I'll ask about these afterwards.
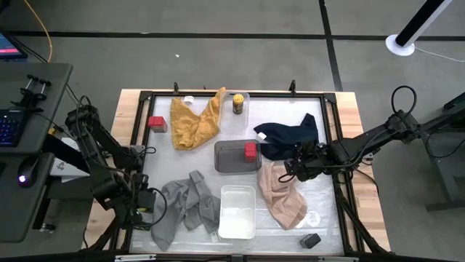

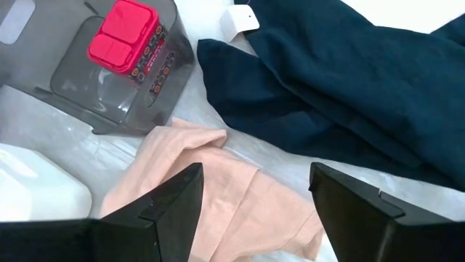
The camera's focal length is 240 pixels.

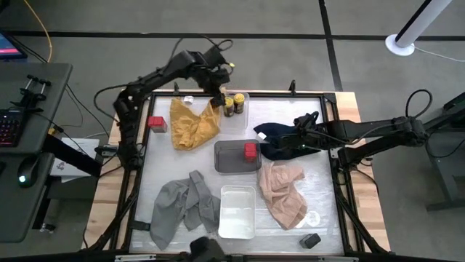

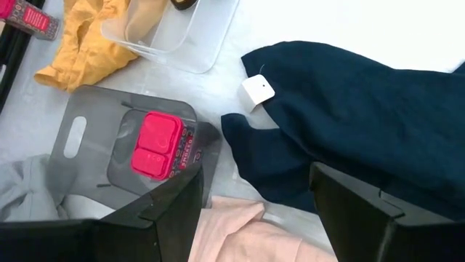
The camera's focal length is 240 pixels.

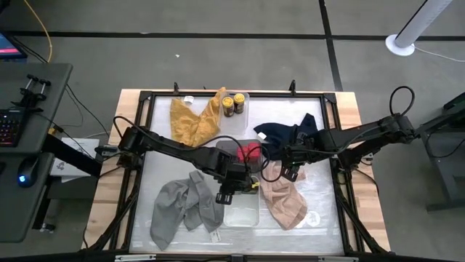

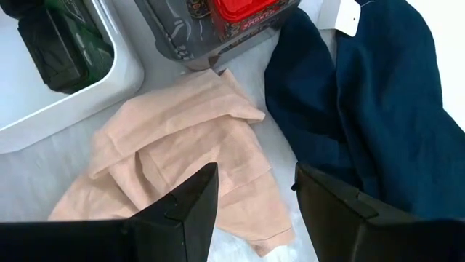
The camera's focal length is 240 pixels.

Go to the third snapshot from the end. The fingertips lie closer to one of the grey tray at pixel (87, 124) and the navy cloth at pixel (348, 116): the navy cloth.
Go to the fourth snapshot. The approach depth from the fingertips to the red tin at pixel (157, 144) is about 12 centimetres.
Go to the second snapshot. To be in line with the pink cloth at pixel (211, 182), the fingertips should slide 3 centimetres left.
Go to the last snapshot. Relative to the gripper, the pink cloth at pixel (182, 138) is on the left.
